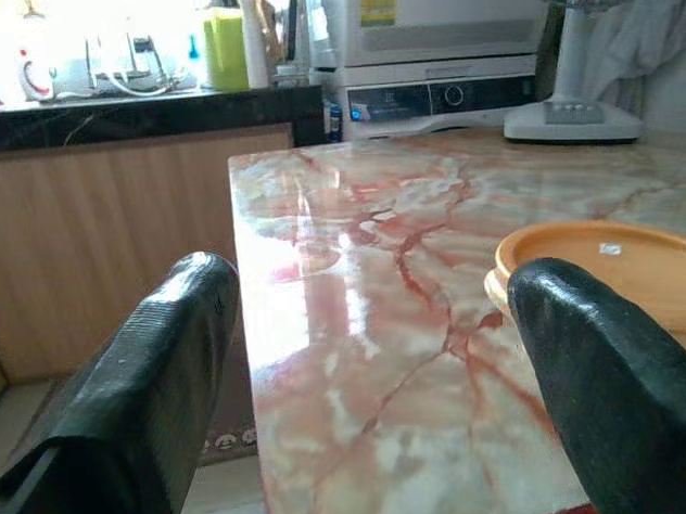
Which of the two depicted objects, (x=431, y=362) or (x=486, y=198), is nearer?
(x=431, y=362)

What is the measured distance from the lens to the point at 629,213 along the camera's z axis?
39.5cm

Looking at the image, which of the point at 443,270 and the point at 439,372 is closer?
the point at 439,372

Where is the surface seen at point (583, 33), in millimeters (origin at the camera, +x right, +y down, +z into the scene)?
(369, -345, 671)

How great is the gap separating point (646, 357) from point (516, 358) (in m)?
0.166

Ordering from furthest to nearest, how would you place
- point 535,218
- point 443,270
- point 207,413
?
point 535,218 → point 443,270 → point 207,413

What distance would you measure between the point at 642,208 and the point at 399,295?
0.912 feet

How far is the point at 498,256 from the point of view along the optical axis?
252mm

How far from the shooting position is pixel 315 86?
88.9 cm

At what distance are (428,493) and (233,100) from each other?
85.8cm

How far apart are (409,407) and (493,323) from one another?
80 millimetres

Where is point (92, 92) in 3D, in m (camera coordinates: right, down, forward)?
(-0.612, -0.402, 1.082)

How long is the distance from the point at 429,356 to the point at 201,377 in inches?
6.58

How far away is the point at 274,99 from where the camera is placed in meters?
0.885

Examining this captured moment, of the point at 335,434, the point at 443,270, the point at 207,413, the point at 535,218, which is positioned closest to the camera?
the point at 207,413

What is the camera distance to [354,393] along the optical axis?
0.207m

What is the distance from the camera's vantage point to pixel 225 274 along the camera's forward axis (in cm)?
9.7

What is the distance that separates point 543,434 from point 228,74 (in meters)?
0.982

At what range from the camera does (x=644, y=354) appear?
0.064 m

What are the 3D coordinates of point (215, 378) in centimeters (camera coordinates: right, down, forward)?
(-2.6, 2.5, 8.9)

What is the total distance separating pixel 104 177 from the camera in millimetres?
903

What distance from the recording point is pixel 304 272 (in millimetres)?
326
